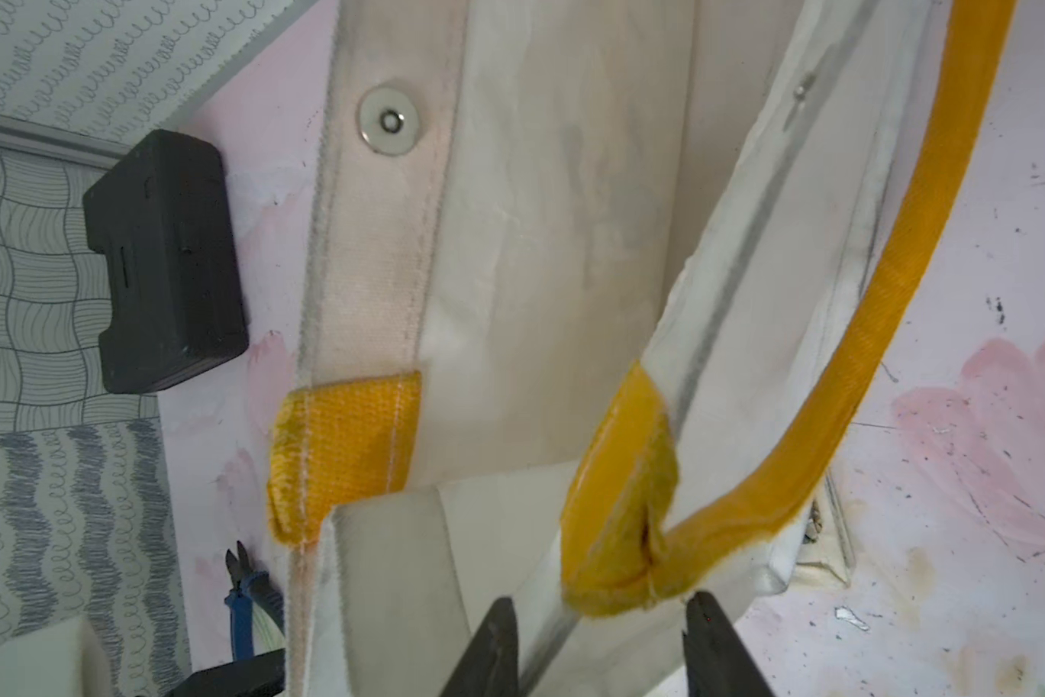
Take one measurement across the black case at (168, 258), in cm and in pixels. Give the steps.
True span ≈ 14.6 cm
Edge pixels: (108, 267), (235, 249)
Span in pixels = √((235 − 108)² + (267 − 249)²) = 128 px
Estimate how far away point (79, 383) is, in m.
0.623
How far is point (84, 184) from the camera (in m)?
0.678
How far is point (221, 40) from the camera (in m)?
0.574
